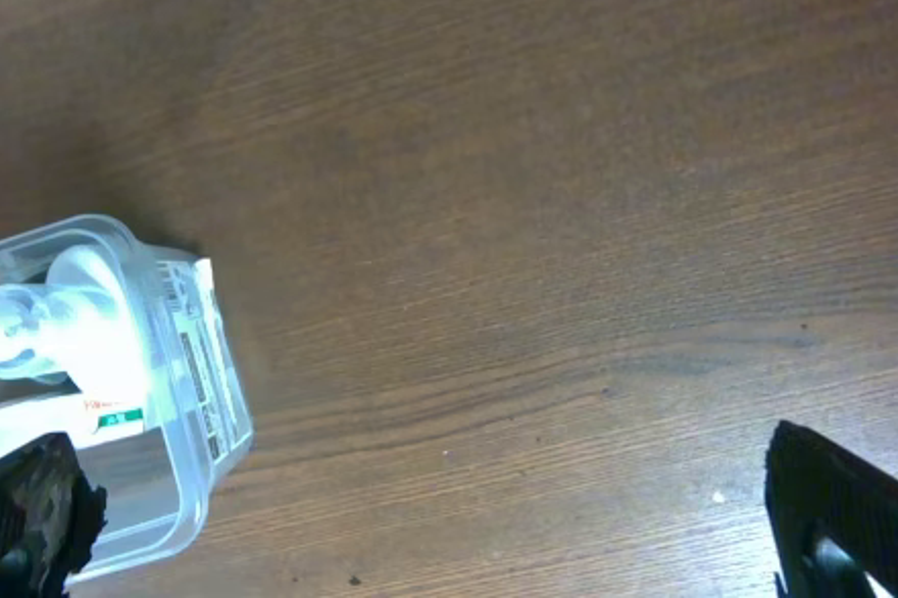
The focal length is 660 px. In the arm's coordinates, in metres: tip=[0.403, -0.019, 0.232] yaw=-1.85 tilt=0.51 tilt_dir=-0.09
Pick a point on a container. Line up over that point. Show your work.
Container: at (190, 456)
Where the gripper would land: (452, 331)
Error right in the image ≈ -0.098 m
Error up in the image ≈ -0.042 m
Image right, in the arm's axes = (cos(yaw), sin(yaw)) = (cos(-1.85), sin(-1.85)) = (-0.276, -0.961)
Image up, in the arm's axes = (-sin(yaw), cos(yaw)) = (0.961, -0.276)
Move = error right × image right + error up × image up = -0.098 × (-0.276, -0.961) + (-0.042) × (0.961, -0.276) = (-0.013, 0.106) m
Goal = tip + move = (0.403, -0.019) + (-0.013, 0.106) = (0.390, 0.087) m
Length of the move = √((-0.013)² + 0.106²) = 0.107 m
Lined up already (within 0.02 m)? 0.107 ≥ 0.02, so no
